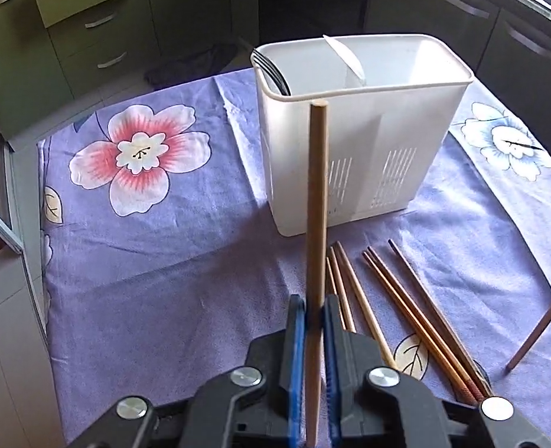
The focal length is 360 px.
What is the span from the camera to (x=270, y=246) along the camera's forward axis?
0.323 m

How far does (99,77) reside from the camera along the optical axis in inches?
59.11

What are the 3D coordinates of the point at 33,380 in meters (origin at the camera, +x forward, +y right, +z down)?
(0.908, -0.801, 0.502)

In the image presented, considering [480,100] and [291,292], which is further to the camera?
[480,100]

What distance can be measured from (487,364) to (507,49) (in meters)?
0.733

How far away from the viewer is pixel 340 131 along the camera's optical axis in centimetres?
22.3

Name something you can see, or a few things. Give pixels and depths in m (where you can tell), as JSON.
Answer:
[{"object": "purple floral tablecloth", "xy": [174, 268], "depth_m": 0.313}, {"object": "white utensil holder", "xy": [375, 144], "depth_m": 0.243}, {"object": "wooden chopstick", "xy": [316, 244]}]

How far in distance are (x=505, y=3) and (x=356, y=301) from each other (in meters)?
0.749

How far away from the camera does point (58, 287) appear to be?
302mm

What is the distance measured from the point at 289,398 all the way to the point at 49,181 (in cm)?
40.6

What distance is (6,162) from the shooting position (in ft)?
4.445

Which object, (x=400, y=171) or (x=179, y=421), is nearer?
(x=179, y=421)

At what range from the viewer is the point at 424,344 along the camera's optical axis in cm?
26.9

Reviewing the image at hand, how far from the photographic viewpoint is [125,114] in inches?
16.94

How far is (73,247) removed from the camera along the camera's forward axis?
32.6cm

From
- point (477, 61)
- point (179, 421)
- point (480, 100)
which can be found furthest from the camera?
point (477, 61)

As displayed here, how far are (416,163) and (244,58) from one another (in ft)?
5.516

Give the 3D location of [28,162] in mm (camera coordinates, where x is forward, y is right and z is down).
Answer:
(1414, -1182, -281)
